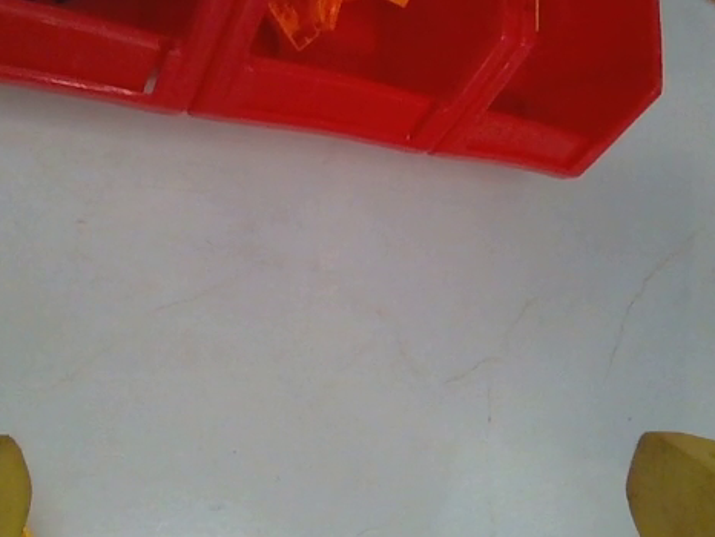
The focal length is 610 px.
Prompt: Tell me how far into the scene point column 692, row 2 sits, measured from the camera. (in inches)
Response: 20.4 in

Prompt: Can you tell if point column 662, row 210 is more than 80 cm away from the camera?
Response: No

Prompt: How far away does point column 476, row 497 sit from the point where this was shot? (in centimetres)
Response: 35.2 cm

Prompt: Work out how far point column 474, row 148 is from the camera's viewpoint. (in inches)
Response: 11.7 in

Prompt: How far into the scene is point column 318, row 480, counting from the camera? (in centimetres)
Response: 28.4 cm

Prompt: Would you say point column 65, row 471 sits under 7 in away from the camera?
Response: No

